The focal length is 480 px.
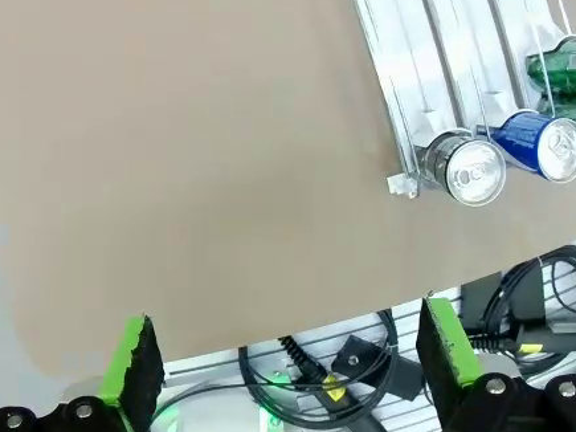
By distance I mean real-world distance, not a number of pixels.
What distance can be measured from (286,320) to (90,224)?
9.41 inches

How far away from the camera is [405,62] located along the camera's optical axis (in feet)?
1.475

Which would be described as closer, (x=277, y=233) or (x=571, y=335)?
(x=277, y=233)

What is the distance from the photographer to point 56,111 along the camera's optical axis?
46.0 centimetres

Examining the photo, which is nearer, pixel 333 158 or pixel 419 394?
pixel 333 158

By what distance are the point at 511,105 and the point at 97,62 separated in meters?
0.417

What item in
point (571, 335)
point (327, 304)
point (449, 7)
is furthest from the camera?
point (571, 335)

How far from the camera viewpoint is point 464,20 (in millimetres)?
440

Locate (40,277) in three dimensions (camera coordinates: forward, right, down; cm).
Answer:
(50.8, -28.7, 7.6)

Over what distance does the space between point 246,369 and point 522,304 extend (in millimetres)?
426

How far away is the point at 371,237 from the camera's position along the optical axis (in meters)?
0.501

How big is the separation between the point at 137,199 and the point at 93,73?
0.140m

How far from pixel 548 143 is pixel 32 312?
57.2 cm

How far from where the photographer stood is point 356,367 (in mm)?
686

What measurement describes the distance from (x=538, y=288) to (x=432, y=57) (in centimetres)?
42.1

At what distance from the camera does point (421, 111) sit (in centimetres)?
46.2

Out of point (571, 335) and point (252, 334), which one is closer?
point (252, 334)

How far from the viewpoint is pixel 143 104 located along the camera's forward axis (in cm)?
46.1

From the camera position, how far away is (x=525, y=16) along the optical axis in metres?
0.440

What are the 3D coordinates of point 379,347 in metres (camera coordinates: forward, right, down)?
(0.686, 0.136, 0.195)

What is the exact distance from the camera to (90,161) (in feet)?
1.555

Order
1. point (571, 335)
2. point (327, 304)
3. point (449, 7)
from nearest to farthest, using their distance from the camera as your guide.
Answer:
1. point (449, 7)
2. point (327, 304)
3. point (571, 335)

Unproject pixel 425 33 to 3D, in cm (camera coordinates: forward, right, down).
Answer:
(44.3, 14.0, -17.9)
